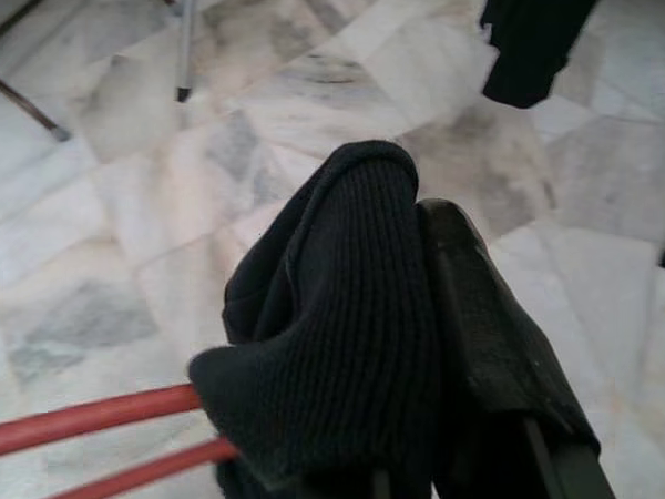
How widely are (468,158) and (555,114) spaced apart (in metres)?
0.246

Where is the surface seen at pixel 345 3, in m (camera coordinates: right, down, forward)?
(0.034, -0.647, 1.179)

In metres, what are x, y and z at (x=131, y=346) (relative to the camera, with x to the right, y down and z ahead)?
(-0.355, 0.171, 0.792)

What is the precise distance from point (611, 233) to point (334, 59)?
72.2cm

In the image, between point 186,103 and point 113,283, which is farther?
point 186,103

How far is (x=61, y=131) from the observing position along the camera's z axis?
96.7cm

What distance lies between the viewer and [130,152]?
3.156ft

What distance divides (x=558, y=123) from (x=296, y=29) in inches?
26.36

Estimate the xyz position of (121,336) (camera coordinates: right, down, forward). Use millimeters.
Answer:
(-376, 155, 800)

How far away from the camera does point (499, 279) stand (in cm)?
6.7

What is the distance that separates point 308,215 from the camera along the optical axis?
0.261 feet

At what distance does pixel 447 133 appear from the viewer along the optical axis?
0.986 metres

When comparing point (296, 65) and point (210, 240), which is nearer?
point (210, 240)

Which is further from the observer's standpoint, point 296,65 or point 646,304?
point 296,65

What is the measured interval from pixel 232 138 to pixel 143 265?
33.2 centimetres

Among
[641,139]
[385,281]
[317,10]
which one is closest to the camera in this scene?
[385,281]

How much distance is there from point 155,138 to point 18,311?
0.433 m

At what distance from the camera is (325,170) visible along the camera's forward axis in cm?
8.1

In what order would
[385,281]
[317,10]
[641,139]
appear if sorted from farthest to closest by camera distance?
[317,10] > [641,139] > [385,281]

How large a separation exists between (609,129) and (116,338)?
3.609 ft

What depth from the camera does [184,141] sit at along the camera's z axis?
97.5 cm

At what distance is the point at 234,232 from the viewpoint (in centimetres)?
88.1

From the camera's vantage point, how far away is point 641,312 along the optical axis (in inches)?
32.55
